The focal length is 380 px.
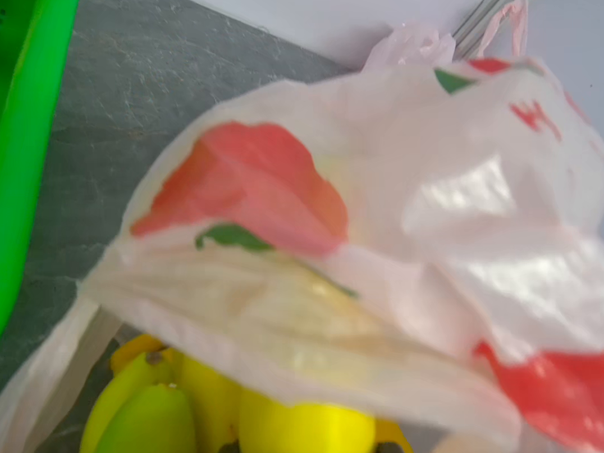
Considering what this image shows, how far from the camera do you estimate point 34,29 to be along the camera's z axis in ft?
0.583

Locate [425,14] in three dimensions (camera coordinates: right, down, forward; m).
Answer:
(0.187, -0.298, 0.596)

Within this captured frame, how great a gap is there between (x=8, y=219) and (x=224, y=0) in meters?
0.440

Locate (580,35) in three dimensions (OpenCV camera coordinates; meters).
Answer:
(0.377, -0.240, 0.532)

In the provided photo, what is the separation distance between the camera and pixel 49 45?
0.573ft

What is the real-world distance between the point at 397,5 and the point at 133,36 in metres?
0.382

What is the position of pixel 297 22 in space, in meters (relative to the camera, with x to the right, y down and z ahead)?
(-0.006, -0.260, 0.537)

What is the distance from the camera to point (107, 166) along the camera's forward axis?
10.85 inches

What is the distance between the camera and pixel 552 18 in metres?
0.560

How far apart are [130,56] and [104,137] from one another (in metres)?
0.098

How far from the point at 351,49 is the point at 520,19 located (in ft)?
0.763

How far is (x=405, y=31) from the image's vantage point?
18.61 inches

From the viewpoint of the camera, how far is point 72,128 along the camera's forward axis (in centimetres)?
27.6

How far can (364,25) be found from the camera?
1.888 feet

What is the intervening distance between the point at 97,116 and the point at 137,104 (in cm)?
3.7

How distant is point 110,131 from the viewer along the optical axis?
293 millimetres

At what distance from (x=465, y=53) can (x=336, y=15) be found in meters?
0.232

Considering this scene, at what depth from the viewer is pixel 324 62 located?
54.7cm
